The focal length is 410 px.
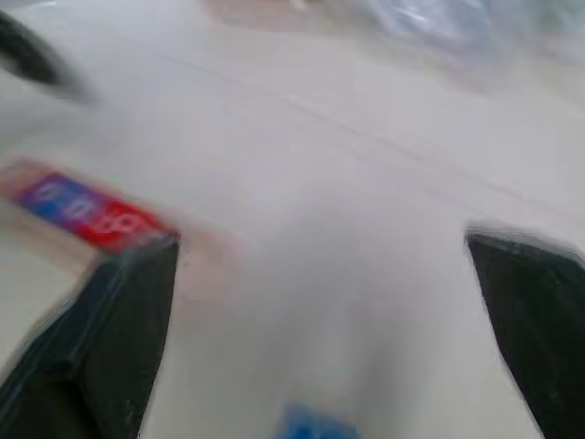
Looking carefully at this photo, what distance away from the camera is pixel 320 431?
0.152 m

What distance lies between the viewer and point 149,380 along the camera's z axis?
0.258 feet

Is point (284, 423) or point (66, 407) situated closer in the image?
point (66, 407)

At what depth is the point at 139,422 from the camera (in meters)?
0.073

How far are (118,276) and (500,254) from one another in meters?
0.074

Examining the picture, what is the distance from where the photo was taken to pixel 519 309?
0.079 m

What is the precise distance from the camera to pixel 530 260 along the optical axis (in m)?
0.076

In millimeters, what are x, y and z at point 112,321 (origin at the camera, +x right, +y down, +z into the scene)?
(-28, 16, 63)

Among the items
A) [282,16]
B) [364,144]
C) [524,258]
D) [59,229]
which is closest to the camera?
[524,258]

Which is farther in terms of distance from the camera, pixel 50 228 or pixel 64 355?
pixel 50 228

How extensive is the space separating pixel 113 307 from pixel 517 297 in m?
0.074

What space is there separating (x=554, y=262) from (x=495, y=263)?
0.016m

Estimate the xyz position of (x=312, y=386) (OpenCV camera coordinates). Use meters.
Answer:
(0.008, 0.067, 0.166)

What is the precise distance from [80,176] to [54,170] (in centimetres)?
1.8

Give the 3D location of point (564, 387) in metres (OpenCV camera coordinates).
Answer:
(0.045, 0.027, 0.068)

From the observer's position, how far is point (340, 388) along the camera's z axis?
165mm

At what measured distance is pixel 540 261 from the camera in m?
0.073

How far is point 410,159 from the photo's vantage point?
26.8cm

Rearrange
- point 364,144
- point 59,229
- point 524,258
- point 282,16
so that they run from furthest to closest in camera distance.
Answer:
1. point 282,16
2. point 364,144
3. point 59,229
4. point 524,258

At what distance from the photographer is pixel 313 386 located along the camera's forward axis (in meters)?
0.166

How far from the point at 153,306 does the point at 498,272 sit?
0.234 feet

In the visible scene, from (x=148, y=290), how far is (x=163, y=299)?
0.034ft

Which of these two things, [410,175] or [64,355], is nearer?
[64,355]
